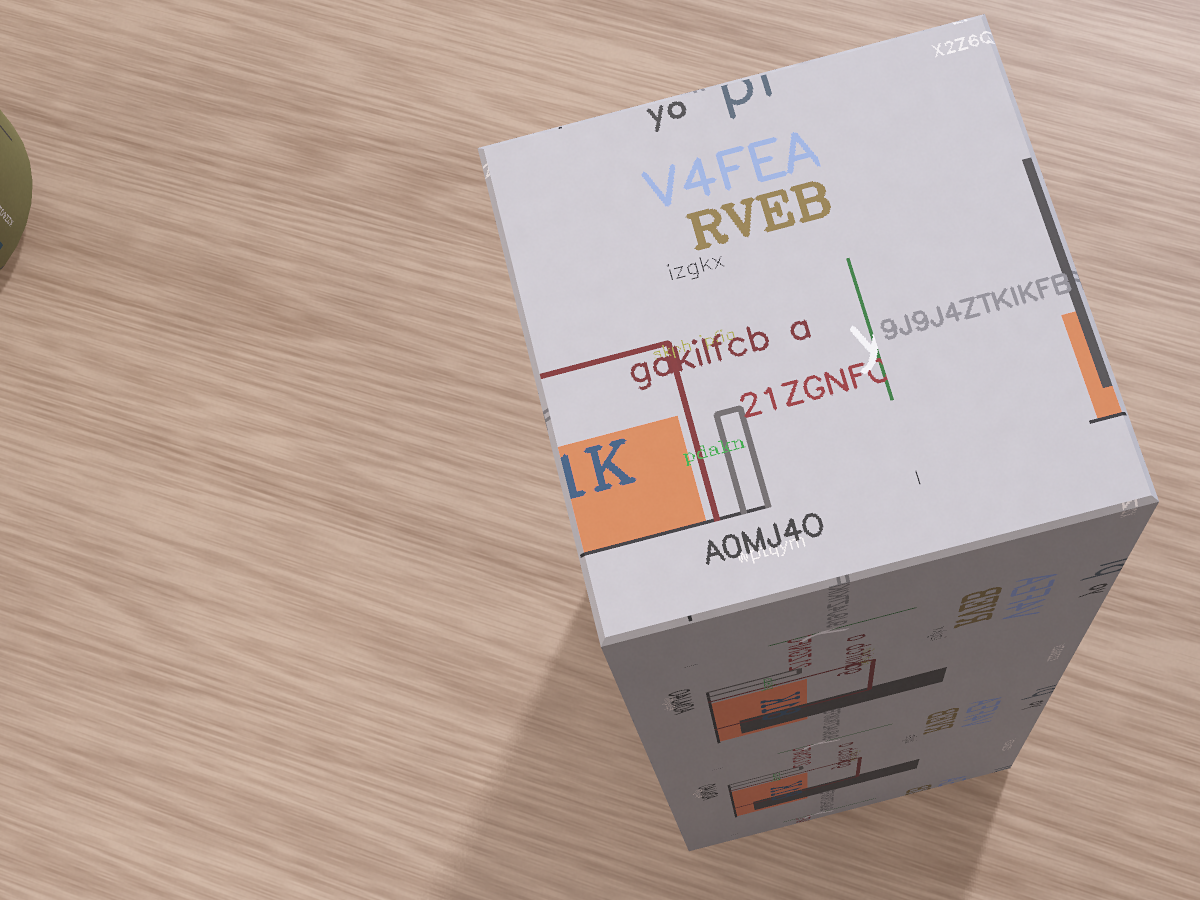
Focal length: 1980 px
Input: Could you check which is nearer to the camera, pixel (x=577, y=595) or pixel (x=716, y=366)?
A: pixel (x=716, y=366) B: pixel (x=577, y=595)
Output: A: pixel (x=716, y=366)
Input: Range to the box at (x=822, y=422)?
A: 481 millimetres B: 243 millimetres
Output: B: 243 millimetres
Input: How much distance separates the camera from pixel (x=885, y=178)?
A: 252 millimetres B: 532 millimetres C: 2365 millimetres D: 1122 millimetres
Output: A: 252 millimetres
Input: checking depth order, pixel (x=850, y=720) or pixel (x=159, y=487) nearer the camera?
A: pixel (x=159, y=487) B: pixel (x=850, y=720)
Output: B: pixel (x=850, y=720)
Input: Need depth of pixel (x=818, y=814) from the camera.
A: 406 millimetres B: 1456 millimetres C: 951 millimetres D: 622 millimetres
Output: A: 406 millimetres
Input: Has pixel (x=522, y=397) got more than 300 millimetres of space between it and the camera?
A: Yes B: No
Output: A: Yes
